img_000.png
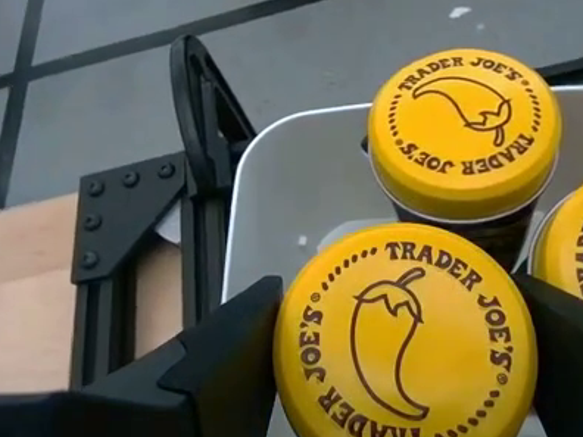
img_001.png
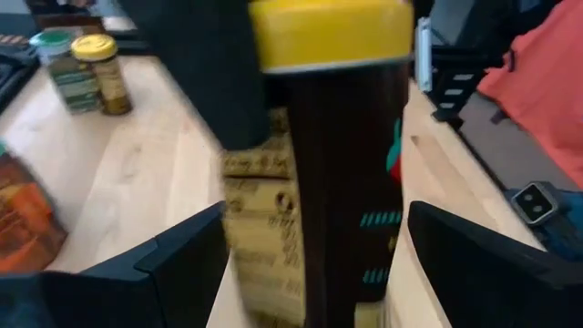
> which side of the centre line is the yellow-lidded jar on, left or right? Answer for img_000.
Right.
